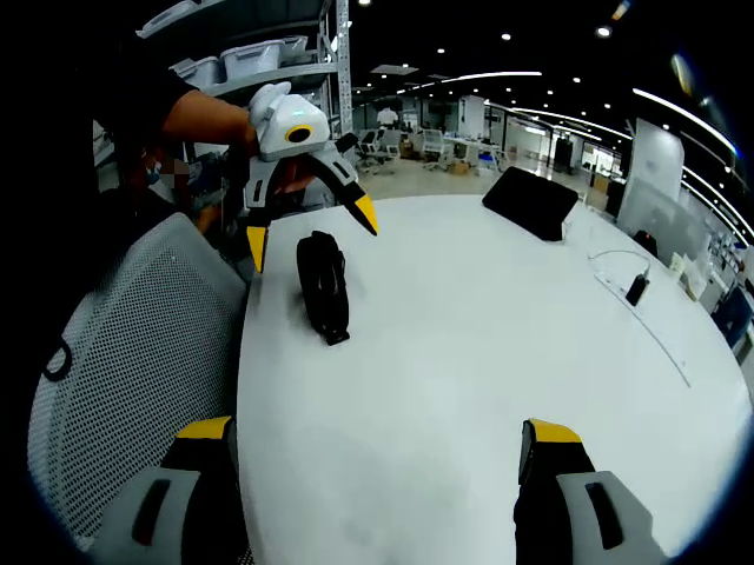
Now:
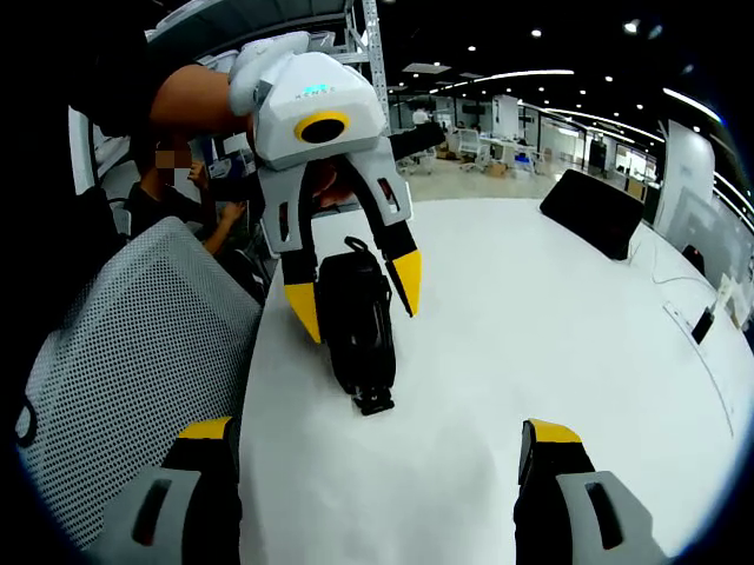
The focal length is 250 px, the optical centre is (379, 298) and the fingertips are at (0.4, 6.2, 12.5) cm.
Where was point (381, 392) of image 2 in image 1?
[340, 329]
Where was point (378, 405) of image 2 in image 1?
[338, 336]
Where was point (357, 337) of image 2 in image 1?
[322, 283]
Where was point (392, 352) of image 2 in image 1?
[347, 303]
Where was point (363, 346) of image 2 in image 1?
[327, 291]
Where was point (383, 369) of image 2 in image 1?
[341, 312]
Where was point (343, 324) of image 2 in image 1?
[312, 271]
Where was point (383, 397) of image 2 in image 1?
[341, 331]
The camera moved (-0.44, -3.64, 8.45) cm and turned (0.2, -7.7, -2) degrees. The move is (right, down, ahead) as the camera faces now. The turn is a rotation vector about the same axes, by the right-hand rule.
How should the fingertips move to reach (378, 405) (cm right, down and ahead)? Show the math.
In image 1: (338, 336)
Lens distortion: too large to triangulate
Estimated depth ≈ 16.6 cm
Right of the camera ≈ -0.1 cm
Down from the camera ≈ 7.6 cm
Offset = (right, down, depth) - fingertips = (-0.1, 7.6, 16.6) - (0.4, 6.2, 12.5) = (-0.5, 1.4, 4.1) cm
Would closing now pinch that exact spot? no
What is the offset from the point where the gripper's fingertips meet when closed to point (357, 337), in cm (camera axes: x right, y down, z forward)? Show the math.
In image 1: (322, 283)
Lens distortion: small
Without the rotation = (322, 283) rotated by (-0.2, 7.7, 2) degrees = (357, 283)
Parallax in y = 283 - 337 = -54 px
Pixels from centre = 283 - 298 = -15 px
Depth = (focal length * move down - pixels from centre * move ahead) / parallax = (250 * (-3.64) - (-15) * 8.45) / (-54) = (-910 - (-126.75)) / (-54) = -783.25 / (-54) = 14.5 cm
Right of the camera = (x - centre x) * depth / focal length = (357 - 379) * 14.5 / 250 = -1.3 cm
Down from the camera = (y - centre y) * depth / focal length = (337 - 298) * 14.5 / 250 = 2.3 cm
Offset = (right, down, depth) - fingertips = (-1.3, 2.3, 14.5) - (0.4, 6.2, 12.5) = (-1.7, -3.9, 2.0) cm
Would closing now pinch that exact spot? no
